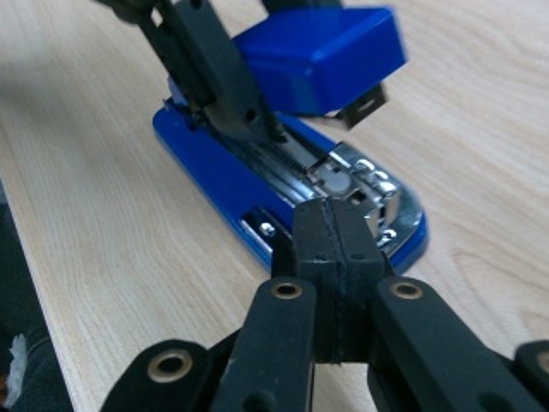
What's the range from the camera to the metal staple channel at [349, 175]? About 132 millimetres.
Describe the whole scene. A blue and black heavy-duty stapler sits on a light wood-grain table with its metal parts exposed. Black gripper fingers with brass-coloured pivots reach in from the bottom of the view. Something dark is visible past the table's edge at the lower left.
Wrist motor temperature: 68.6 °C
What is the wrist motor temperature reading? 68.6 °C
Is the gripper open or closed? Closed
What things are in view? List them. Blue and black stapler, wooden table, black gripper
